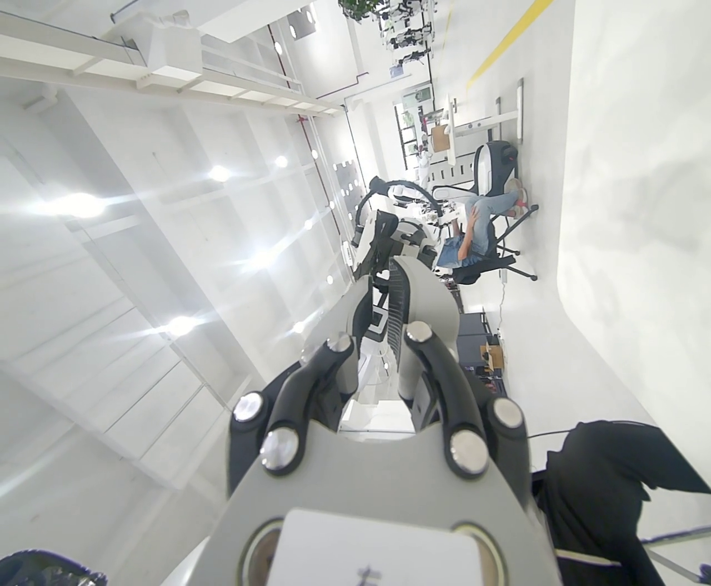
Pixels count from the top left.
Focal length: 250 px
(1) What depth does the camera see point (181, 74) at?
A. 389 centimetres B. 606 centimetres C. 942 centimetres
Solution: A. 389 centimetres
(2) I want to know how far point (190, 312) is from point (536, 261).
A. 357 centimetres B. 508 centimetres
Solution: B. 508 centimetres
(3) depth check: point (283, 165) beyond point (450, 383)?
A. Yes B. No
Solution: A. Yes
